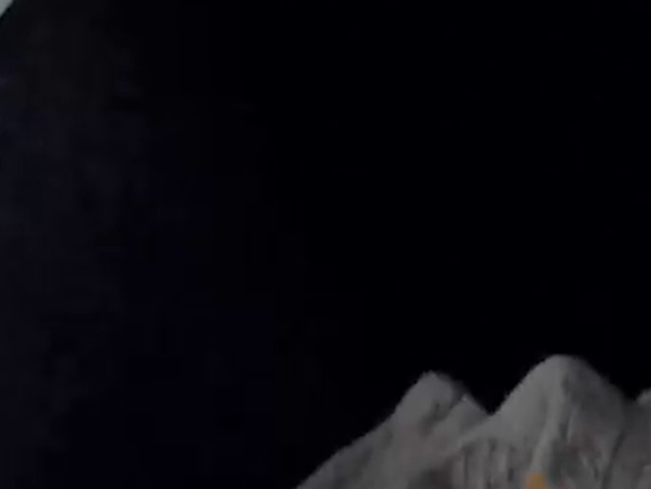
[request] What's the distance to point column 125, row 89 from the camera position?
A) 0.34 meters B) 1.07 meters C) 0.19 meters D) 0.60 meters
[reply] A)
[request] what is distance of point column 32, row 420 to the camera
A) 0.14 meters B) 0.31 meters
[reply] B)
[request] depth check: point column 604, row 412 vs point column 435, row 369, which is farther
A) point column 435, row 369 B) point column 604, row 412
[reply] A)
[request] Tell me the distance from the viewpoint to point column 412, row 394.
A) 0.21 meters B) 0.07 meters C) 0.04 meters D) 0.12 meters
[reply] A)
